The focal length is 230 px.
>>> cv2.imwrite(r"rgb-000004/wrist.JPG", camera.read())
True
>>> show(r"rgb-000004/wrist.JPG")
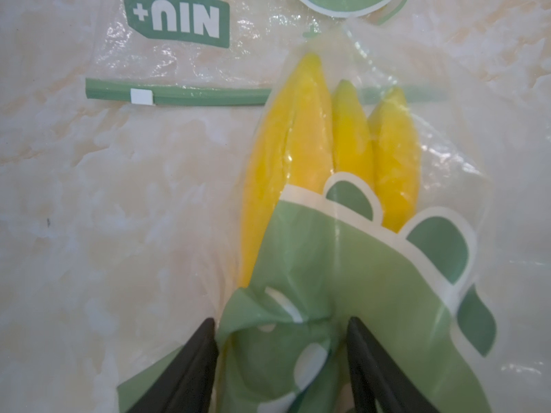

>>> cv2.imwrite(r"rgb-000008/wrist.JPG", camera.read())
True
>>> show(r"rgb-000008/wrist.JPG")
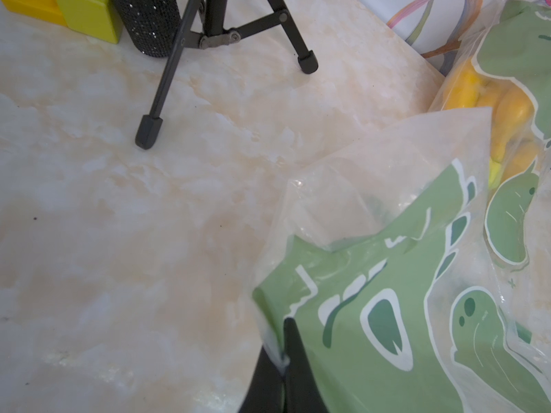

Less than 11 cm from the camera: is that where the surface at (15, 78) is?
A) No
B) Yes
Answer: A) No
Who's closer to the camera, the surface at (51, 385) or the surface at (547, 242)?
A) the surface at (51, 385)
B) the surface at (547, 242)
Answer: A) the surface at (51, 385)
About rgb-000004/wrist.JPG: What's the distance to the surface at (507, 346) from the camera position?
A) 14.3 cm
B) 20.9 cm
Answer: A) 14.3 cm
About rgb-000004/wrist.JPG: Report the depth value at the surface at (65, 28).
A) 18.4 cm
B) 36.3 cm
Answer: A) 18.4 cm
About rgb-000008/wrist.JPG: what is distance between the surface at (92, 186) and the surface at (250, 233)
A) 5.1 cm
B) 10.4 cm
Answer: B) 10.4 cm
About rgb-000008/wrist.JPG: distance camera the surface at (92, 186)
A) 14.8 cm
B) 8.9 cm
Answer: A) 14.8 cm
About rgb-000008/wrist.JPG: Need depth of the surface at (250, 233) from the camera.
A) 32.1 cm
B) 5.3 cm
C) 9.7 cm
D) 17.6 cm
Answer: D) 17.6 cm
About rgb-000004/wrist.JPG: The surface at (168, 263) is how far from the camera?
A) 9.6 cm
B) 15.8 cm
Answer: B) 15.8 cm
